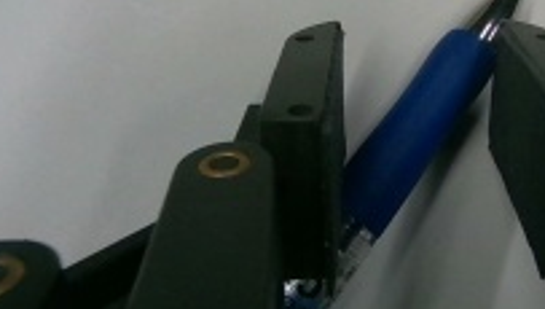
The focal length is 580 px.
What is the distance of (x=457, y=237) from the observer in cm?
10.2

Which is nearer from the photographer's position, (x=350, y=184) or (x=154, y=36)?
(x=350, y=184)

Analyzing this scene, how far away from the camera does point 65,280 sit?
6.7 cm

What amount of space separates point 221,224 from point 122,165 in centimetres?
5.5

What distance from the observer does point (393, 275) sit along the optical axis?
103 millimetres

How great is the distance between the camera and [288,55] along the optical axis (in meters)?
0.087

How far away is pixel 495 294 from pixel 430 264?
1.2 cm

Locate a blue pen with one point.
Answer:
(417, 122)

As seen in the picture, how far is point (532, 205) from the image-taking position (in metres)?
0.080

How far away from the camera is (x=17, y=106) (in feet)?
0.401

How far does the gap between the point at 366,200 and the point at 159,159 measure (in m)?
0.042

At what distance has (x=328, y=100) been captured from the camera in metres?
0.078

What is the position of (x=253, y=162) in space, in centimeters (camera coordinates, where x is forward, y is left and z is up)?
(7.3, 0.2, -0.1)

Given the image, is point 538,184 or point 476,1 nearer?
point 538,184

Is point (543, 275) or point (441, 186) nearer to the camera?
point (543, 275)

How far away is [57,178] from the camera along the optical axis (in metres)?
0.117

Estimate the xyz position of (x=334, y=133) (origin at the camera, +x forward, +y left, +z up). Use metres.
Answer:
(0.082, -0.009, 0.003)

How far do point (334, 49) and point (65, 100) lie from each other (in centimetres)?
5.8
